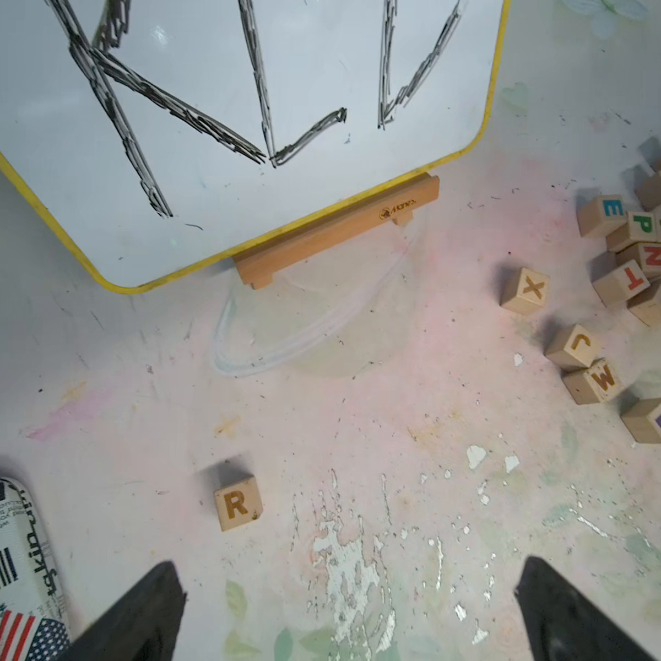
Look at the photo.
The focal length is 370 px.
Viewed from the camera, which direction does the American flag move if it trades places with the small light-wood letter cube at [653, 421]: left or right?
A: left
B: right
B
Reading the scene left to right like a line of text, which comes first, the small light-wood letter cube at [653, 421] or the American flag?
A: the small light-wood letter cube
B: the American flag
B
Cropping away the lower part of the picture bit by bit, which of the small light-wood letter cube at [653, 421] or the American flag is the last to remain?
A: the small light-wood letter cube
B: the American flag
A
After a quarter turn clockwise of the image, which of the American flag or the small light-wood letter cube at [653, 421] lies closer to the right edge?
A: the American flag
B: the small light-wood letter cube
B
